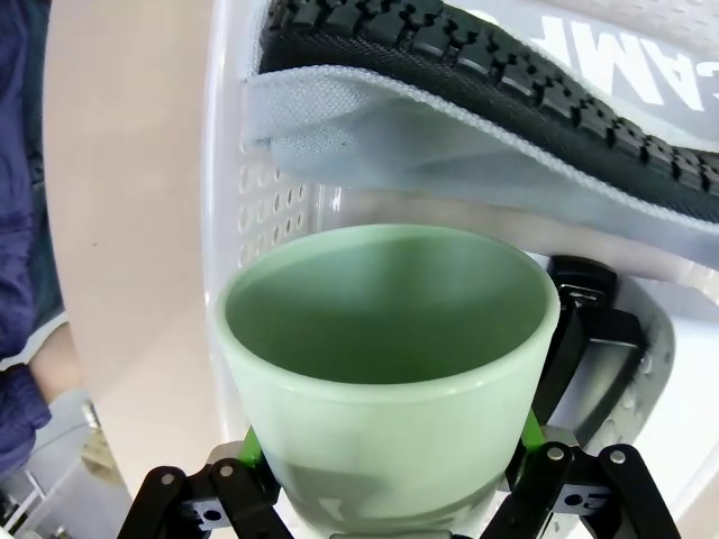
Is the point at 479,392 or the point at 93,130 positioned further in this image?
the point at 93,130

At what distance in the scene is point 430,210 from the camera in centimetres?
17.6

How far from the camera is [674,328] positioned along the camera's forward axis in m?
0.114

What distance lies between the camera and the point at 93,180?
0.195 m

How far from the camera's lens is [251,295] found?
10.6cm

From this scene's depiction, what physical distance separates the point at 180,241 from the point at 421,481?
0.178 metres

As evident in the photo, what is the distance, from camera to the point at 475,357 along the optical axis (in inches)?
4.92

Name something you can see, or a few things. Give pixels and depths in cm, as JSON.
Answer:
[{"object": "pale green cup", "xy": [382, 359], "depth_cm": 14.3}]

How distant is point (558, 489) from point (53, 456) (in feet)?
8.466

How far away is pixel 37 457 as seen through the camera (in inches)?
66.08

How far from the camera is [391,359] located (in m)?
0.143

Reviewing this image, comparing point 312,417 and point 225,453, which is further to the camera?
point 225,453

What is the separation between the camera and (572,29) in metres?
0.133

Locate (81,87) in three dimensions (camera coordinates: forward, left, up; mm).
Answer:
(173, 167, 118)

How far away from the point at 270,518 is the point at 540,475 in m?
0.065

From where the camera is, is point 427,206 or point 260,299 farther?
point 427,206

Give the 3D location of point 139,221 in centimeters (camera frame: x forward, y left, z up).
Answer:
(20.0, 12.7, 3.8)

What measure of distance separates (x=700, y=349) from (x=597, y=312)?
0.149ft
